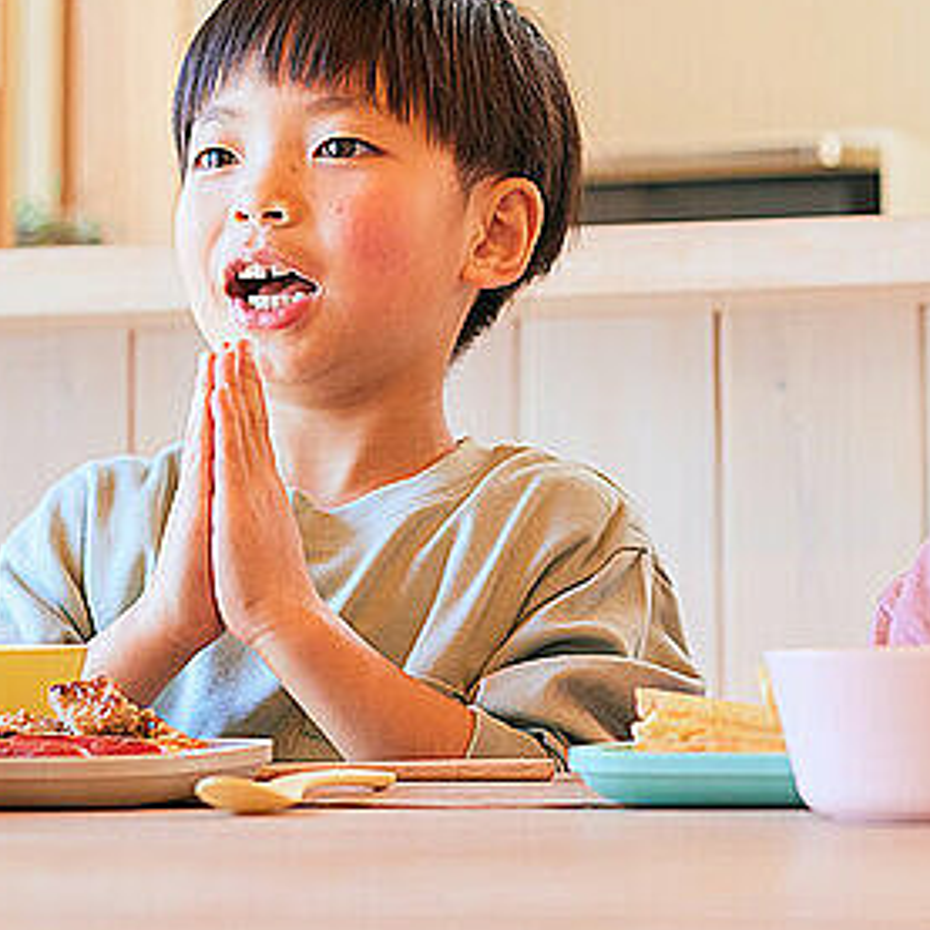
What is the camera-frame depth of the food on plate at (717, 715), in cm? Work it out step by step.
Opposite edges: (631, 727), (780, 723)
Actual size across the view ≈ 4.1 cm
Size in the image = √((780 - 631)² + (727 - 723)²) = 149 px
Focal length ≈ 4250 px
Depth = focal length · actual size / size in the image = 4250 · 4.1 / 149 = 116.9 cm
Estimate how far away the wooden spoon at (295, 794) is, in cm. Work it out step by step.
Opposite edges: (195, 797), (397, 781)
Actual size across the view ≈ 5.5 cm
Size in the image = √((397 - 195)² + (797 - 781)²) = 203 px
Depth = focal length · actual size / size in the image = 4250 · 5.5 / 203 = 115.1 cm
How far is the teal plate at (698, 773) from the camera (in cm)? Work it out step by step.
Opposite edges: (571, 773), (796, 784)
Actual size across the view ≈ 6.1 cm
Size in the image = √((796 - 571)² + (784 - 773)²) = 225 px
Depth = focal length · actual size / size in the image = 4250 · 6.1 / 225 = 115.2 cm
